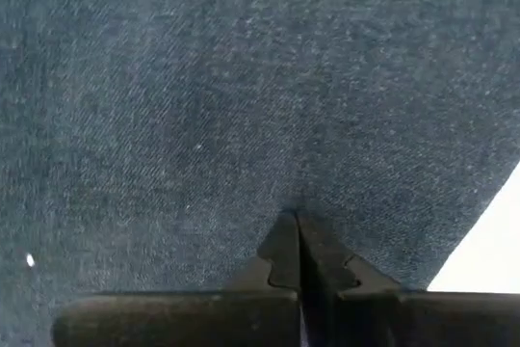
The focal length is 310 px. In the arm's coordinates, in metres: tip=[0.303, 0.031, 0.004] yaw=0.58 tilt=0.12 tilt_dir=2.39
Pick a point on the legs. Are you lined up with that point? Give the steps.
Legs: at (291, 193)
Going straight down, the gripper lands at: (293, 226)
Gap right in the picture ≈ 0.000 m
Gap up in the picture ≈ 0.012 m
Picture right, in the arm's axes = (cos(yaw), sin(yaw)) = (cos(0.58), sin(0.58)) = (0.836, 0.548)
Picture up, in the arm's axes = (-sin(yaw), cos(yaw)) = (-0.548, 0.836)
Move = gap right × picture right + gap up × picture up = 0.000 × (0.836, 0.548) + 0.012 × (-0.548, 0.836) = (-0.007, 0.010) m
Target = tip + move = (0.303, 0.031) + (-0.007, 0.010) = (0.296, 0.041) m
Length of the move = √((-0.007)² + 0.010²) = 0.012 m
Lined up (within 0.02 m)? 0.012 < 0.02, so yes
